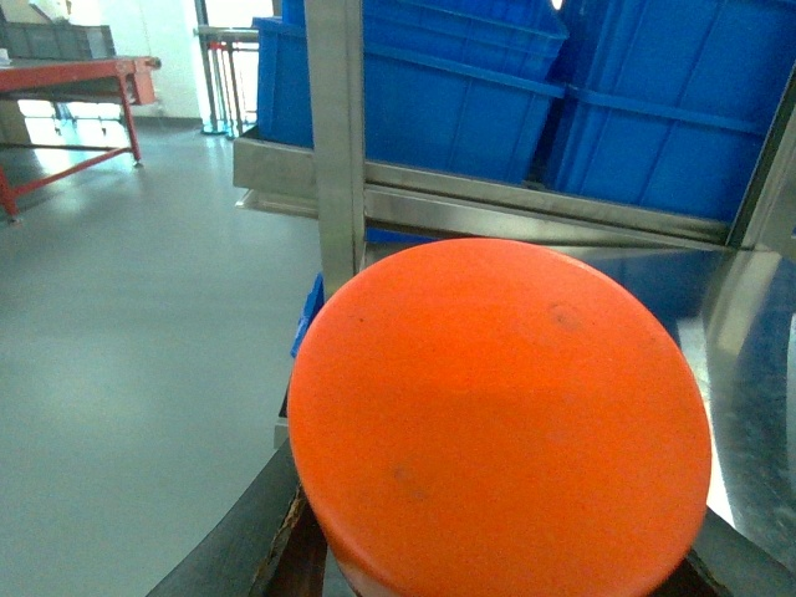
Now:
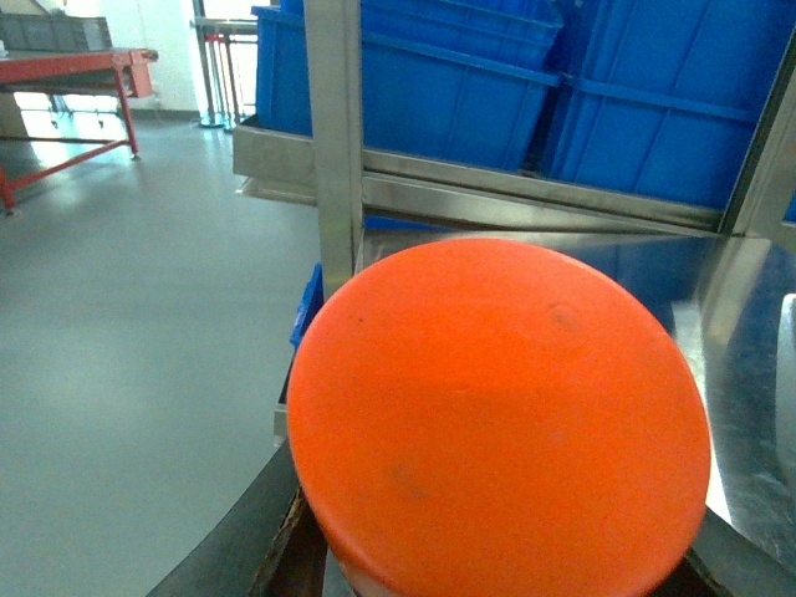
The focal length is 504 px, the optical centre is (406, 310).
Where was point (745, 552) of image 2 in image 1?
on the gripper
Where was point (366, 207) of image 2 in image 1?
[368, 219]
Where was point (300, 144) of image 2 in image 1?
[301, 157]
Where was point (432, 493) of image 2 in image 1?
moved
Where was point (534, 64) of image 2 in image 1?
[538, 75]
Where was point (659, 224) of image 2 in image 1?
[666, 237]
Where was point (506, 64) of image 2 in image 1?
[510, 75]
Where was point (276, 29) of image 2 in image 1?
[277, 40]
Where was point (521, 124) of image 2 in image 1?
[525, 136]
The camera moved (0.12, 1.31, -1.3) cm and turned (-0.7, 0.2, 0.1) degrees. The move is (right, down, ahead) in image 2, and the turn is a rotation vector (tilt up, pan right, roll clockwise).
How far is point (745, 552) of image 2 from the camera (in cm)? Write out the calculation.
In image 1: it moves with the camera, so can't triangulate
Depth ≈ 6.7 cm
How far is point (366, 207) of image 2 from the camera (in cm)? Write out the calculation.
In image 1: (368, 219)
Lens distortion: small
With the camera's turn undone = (368, 219) rotated by (0.7, -0.2, -0.1) degrees = (366, 213)
Parallax in y = 213 − 207 = 6 px, too small to triangulate
Depth ≈ 75.7 cm
